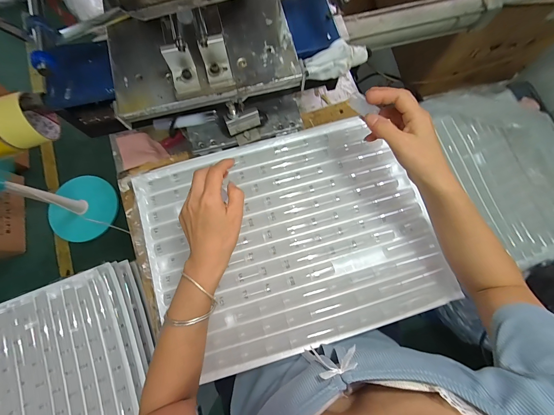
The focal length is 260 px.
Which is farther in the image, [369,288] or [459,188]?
[369,288]

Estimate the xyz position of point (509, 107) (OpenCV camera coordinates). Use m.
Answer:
(0.629, -0.270, 0.707)

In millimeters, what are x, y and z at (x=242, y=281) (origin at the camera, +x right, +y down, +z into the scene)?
(-53, 116, 409)

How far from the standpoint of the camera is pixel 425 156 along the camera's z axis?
0.946ft

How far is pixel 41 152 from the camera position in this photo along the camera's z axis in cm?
117.0

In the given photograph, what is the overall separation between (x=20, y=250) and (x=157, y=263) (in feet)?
3.431

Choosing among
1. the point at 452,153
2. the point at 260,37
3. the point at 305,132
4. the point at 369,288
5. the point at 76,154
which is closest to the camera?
the point at 260,37

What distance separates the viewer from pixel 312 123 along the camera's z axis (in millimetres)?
506

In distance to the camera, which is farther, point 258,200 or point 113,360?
point 113,360

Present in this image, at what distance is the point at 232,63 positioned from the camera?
361 millimetres

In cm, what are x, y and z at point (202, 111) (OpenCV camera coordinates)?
(-12.6, -16.2, 44.3)

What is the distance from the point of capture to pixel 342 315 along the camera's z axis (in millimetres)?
402

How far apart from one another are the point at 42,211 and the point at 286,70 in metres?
1.217

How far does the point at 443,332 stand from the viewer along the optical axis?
0.877m

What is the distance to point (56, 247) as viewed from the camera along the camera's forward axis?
1062mm

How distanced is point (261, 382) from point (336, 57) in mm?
495

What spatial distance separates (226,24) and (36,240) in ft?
3.946

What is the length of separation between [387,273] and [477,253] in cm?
12.9

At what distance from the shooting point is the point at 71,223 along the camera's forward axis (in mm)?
1070

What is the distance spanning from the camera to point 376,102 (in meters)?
0.313

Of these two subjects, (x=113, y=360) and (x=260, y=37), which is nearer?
(x=260, y=37)

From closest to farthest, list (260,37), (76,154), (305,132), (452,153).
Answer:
1. (260,37)
2. (305,132)
3. (452,153)
4. (76,154)

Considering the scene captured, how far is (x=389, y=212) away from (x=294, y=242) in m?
0.169
